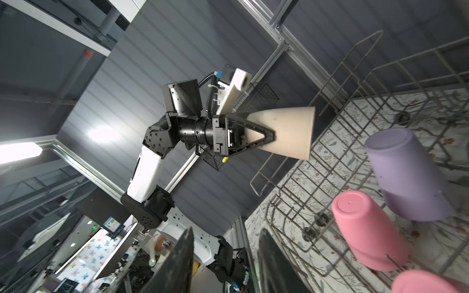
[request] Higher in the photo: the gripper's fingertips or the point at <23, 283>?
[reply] The gripper's fingertips
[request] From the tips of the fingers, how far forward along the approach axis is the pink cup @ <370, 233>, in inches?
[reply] 4.1 inches
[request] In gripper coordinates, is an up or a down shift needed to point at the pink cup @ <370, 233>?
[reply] Down
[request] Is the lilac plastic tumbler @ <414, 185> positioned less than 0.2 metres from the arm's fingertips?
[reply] No
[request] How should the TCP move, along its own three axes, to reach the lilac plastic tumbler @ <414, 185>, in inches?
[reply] Right by 10.8 inches; down by 2.8 inches; forward by 5.1 inches
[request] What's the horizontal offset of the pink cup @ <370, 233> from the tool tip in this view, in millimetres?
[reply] Right by 214 millimetres
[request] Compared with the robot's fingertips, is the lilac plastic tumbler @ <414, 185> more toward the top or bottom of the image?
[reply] Top
